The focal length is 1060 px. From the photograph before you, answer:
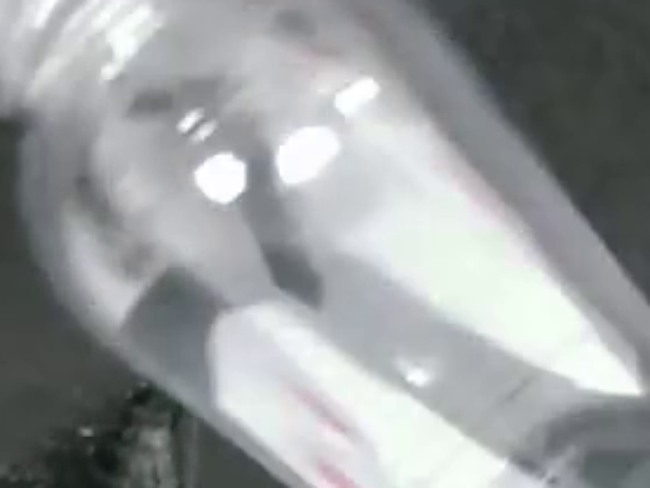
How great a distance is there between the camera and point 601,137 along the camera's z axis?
137 mm

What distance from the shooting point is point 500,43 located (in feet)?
0.409

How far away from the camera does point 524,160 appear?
0.136 m

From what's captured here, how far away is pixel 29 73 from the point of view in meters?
0.114

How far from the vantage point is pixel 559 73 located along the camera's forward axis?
129 mm

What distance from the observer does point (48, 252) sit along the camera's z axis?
0.127 meters

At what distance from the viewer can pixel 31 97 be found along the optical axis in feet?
0.377

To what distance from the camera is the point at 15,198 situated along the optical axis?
0.401ft

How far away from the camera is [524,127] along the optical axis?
13.3cm

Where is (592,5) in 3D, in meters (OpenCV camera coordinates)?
(0.030, -0.027, 0.124)
